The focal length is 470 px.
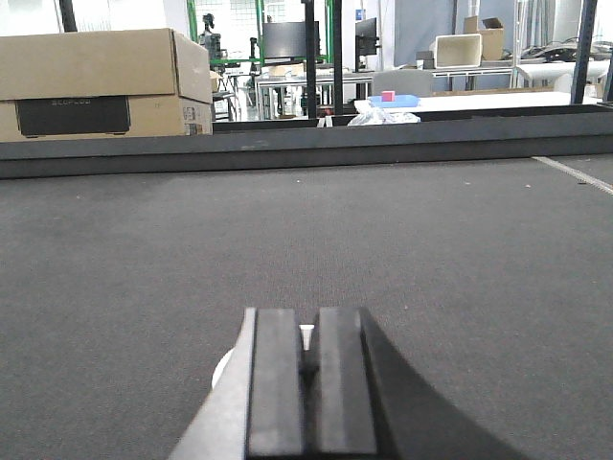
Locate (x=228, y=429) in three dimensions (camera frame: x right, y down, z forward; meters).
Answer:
(-0.013, 0.036, 0.079)

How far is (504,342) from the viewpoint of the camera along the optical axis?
15.27 inches

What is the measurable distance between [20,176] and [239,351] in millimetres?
1113

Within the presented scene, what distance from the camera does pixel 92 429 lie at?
0.321 m

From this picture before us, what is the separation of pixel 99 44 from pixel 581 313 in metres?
0.955

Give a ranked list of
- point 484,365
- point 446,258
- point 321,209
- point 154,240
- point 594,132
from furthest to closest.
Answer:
point 594,132 → point 321,209 → point 154,240 → point 446,258 → point 484,365

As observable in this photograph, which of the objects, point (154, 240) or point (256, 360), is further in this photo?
point (154, 240)

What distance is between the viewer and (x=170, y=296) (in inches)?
19.44

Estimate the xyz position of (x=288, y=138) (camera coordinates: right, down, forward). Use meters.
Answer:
(-0.033, -0.157, 0.970)

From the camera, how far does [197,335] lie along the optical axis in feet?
1.380

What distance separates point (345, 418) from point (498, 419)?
0.274 m

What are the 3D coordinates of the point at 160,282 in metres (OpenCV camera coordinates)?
(-0.160, 0.075, 0.529)

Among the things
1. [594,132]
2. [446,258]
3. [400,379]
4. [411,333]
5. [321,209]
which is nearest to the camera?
[400,379]

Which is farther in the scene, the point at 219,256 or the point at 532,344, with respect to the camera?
the point at 219,256

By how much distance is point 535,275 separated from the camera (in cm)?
49.4

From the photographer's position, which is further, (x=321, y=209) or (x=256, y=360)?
(x=321, y=209)

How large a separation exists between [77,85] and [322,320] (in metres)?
1.036

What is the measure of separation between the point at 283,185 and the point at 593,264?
0.515 meters

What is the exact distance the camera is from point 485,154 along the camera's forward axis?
971mm

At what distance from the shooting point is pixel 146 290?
51.1cm

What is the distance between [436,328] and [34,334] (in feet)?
1.188

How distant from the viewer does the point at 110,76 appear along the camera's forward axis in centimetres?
97.6

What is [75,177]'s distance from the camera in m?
1.004
